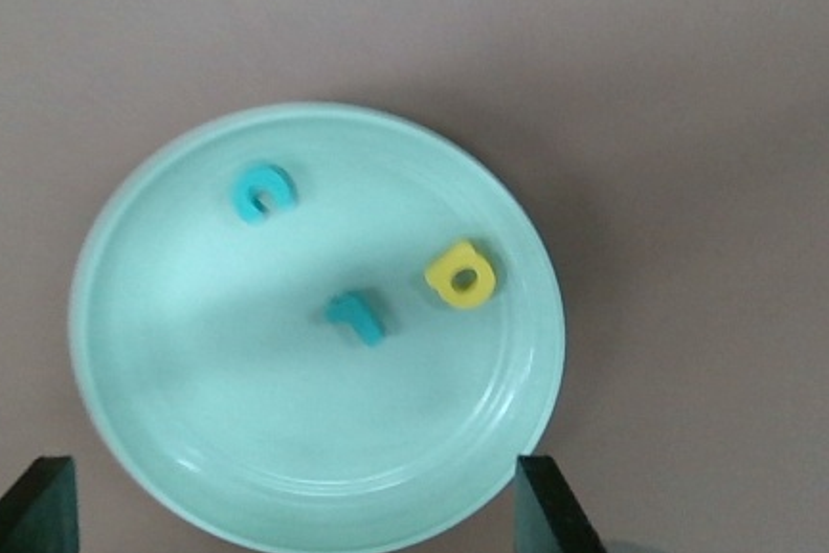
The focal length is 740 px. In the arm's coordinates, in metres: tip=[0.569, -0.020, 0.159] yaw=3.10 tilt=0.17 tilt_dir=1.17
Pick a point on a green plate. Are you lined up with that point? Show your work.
Green plate: at (303, 441)
Where the gripper would land: (341, 248)
Error right in the picture ≈ -0.019 m
Error up in the picture ≈ -0.090 m
Picture right, in the arm's axes = (cos(yaw), sin(yaw)) = (cos(3.10), sin(3.10)) = (-0.999, 0.042)
Picture up, in the arm's axes = (-sin(yaw), cos(yaw)) = (-0.042, -0.999)
Move = error right × picture right + error up × picture up = -0.019 × (-0.999, 0.042) + (-0.090) × (-0.042, -0.999) = (0.023, 0.089) m
Target = tip + move = (0.569, -0.020) + (0.023, 0.089) = (0.592, 0.069) m
Length of the move = √(0.023² + 0.089²) = 0.092 m
Lined up (within 0.02 m)? 0.092 ≥ 0.02, so no
